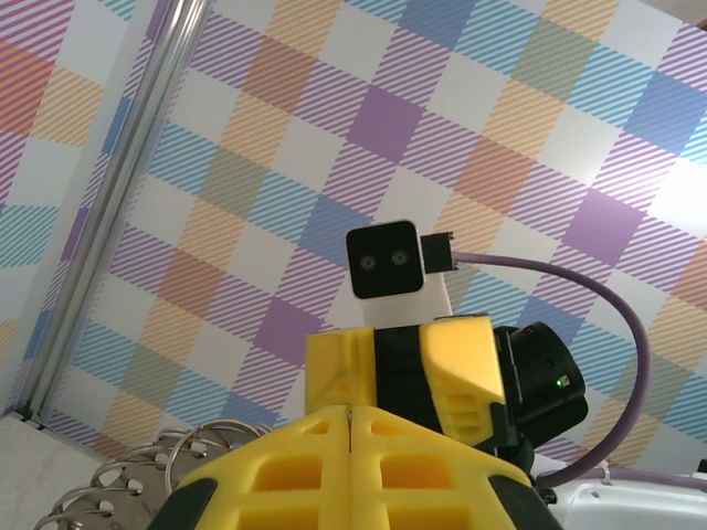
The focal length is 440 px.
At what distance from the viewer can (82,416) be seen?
0.738 meters

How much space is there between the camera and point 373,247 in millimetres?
246

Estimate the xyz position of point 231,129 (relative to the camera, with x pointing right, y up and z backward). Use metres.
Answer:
(-0.177, 0.209, -0.661)

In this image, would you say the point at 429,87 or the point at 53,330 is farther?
the point at 53,330

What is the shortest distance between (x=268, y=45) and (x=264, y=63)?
2.6cm

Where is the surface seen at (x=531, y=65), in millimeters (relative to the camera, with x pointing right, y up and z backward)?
(261, 284, -609)

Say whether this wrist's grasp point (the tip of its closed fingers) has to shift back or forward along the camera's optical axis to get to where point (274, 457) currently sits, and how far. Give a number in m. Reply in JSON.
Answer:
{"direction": "back", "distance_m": 0.022}

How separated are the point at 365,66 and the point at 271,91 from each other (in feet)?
0.473

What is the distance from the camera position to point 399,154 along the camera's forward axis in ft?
2.105

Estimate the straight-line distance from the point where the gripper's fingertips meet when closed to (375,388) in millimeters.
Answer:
111

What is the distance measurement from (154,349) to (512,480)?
2.441ft

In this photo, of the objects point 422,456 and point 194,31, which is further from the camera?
point 194,31

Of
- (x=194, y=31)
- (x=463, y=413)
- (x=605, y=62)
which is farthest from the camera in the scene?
(x=194, y=31)

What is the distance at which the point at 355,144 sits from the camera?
646 mm

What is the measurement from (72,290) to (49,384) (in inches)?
6.70

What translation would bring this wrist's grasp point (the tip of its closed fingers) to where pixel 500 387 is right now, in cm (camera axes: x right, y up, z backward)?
(5.4, -0.8, -6.1)

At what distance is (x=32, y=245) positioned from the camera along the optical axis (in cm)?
58.1

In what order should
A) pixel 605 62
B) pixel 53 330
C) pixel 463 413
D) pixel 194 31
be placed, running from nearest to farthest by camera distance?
pixel 463 413, pixel 605 62, pixel 194 31, pixel 53 330

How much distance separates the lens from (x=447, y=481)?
0.219ft

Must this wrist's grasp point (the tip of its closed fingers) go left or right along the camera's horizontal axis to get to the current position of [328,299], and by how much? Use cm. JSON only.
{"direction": "left", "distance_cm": 3.0}

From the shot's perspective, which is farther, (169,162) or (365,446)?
(169,162)

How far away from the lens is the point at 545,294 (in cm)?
64.7

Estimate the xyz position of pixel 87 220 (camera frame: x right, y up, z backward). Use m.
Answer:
(-0.399, 0.071, -0.663)

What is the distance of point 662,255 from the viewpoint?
0.625 m

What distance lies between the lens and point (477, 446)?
17.3 cm

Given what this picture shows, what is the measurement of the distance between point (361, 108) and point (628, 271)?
1.505ft

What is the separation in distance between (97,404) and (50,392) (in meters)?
0.079
